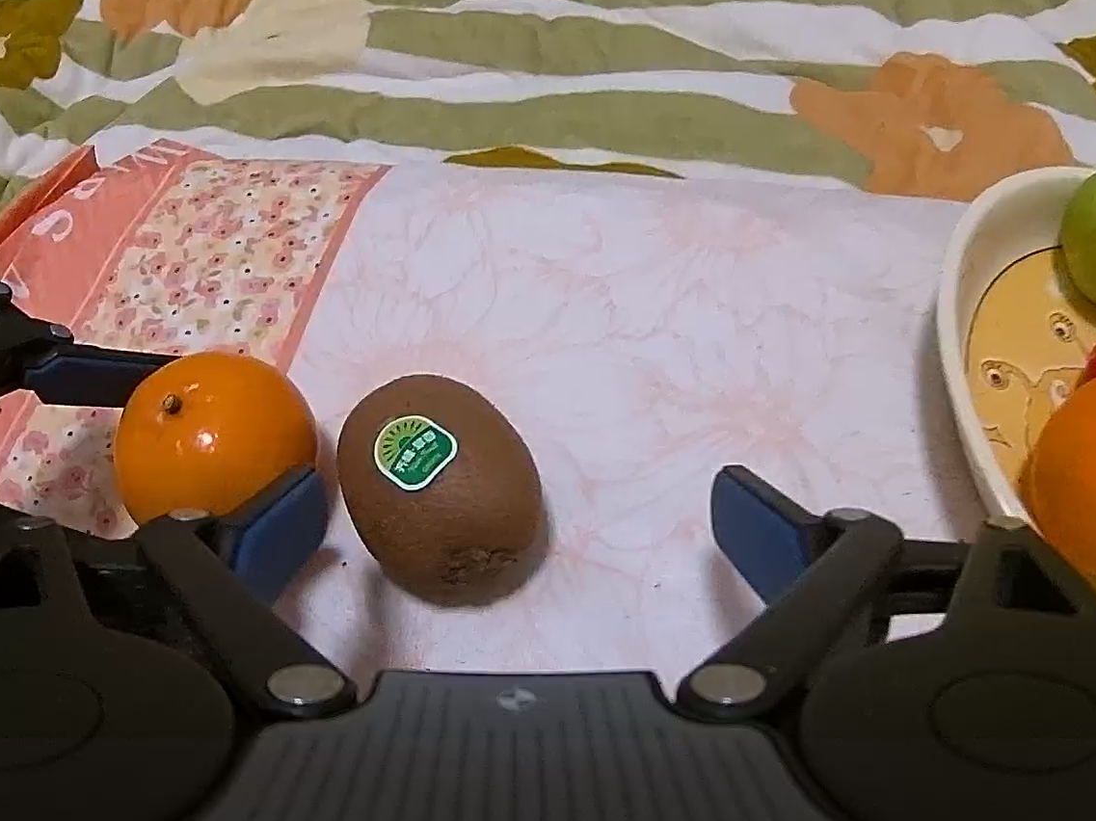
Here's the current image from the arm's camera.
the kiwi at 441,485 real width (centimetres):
5
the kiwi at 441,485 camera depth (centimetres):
17
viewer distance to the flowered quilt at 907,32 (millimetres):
627
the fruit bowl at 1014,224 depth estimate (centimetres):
22
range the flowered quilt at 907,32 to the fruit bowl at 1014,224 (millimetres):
531
